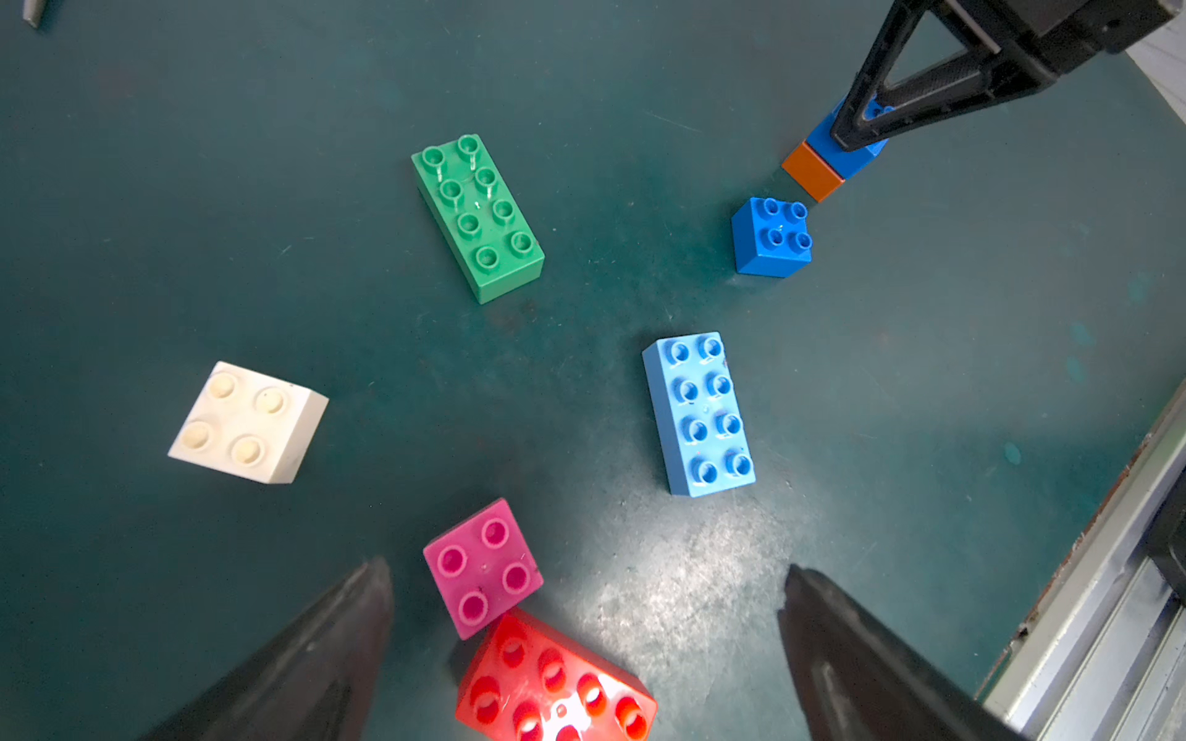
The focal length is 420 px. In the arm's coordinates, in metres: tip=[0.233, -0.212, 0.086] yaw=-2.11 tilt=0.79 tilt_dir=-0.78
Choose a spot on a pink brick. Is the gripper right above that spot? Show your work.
Pink brick: at (480, 569)
Going straight down, the gripper lands at: (546, 552)
Error right in the picture: about -0.025 m
Error up in the picture: about -0.002 m
Picture right, in the arm's axes = (cos(yaw), sin(yaw)) = (cos(-2.11), sin(-2.11)) = (-0.513, -0.858)
Picture up, in the arm's axes = (-sin(yaw), cos(yaw)) = (0.858, -0.513)
Move = error right * picture right + error up * picture up = -0.025 * (-0.513, -0.858) + (-0.002) * (0.858, -0.513) = (0.011, 0.022) m
New position = tip + move = (0.233, -0.212) + (0.011, 0.022) = (0.244, -0.190) m
Distance to move = sqrt(0.011^2 + 0.022^2) = 0.025 m
Lined up (within 0.02 m)? 0.025 >= 0.02, so no
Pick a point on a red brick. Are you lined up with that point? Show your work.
Red brick: at (556, 686)
Going straight down, the gripper lands at: (546, 552)
Error right in the picture: about 0.002 m
Error up in the picture: about -0.036 m
Picture right, in the arm's axes = (cos(yaw), sin(yaw)) = (cos(-2.11), sin(-2.11)) = (-0.513, -0.858)
Picture up, in the arm's axes = (-sin(yaw), cos(yaw)) = (0.858, -0.513)
Move = error right * picture right + error up * picture up = 0.002 * (-0.513, -0.858) + (-0.036) * (0.858, -0.513) = (-0.032, 0.017) m
New position = tip + move = (0.233, -0.212) + (-0.032, 0.017) = (0.201, -0.195) m
Distance to move = sqrt((-0.032)^2 + 0.017^2) = 0.036 m
Lined up (within 0.02 m)? 0.036 >= 0.02, so no
